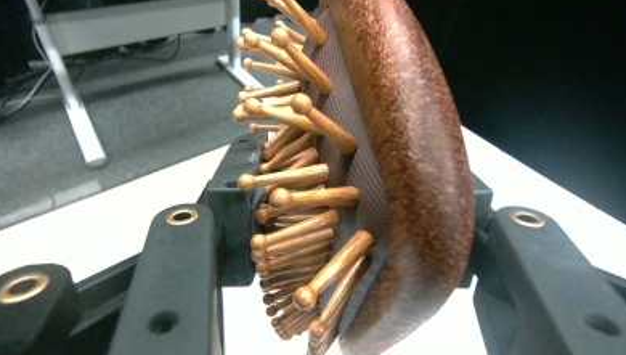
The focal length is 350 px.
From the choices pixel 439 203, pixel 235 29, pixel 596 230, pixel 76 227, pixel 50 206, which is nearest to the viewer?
pixel 439 203

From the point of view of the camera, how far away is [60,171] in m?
1.201

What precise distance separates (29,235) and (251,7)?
6.595 ft

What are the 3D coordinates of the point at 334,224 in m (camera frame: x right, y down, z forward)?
(0.005, 0.012, 0.088)

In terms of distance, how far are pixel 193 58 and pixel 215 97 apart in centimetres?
38.6

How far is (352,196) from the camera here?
8.0cm

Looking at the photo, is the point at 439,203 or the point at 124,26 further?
the point at 124,26

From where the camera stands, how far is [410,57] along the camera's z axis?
0.065 metres

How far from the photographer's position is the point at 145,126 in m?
1.433

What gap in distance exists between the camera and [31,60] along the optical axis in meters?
1.473

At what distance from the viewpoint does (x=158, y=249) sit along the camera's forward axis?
64 mm

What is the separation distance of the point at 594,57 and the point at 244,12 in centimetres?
184.3

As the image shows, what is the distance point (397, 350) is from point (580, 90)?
0.690 meters

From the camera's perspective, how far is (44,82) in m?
1.548

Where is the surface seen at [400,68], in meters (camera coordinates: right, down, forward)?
(0.016, -0.020, 0.065)

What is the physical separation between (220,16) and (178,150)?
683 millimetres

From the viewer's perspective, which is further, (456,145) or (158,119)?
(158,119)

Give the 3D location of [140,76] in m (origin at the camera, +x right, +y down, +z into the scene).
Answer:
(-0.844, -0.494, 1.685)

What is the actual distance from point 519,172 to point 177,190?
420 millimetres

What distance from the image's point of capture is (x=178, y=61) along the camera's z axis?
1.813m

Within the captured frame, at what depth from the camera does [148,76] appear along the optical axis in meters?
1.692

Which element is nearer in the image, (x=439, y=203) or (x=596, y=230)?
(x=439, y=203)

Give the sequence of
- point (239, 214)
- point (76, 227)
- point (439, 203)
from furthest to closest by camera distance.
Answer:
1. point (76, 227)
2. point (239, 214)
3. point (439, 203)
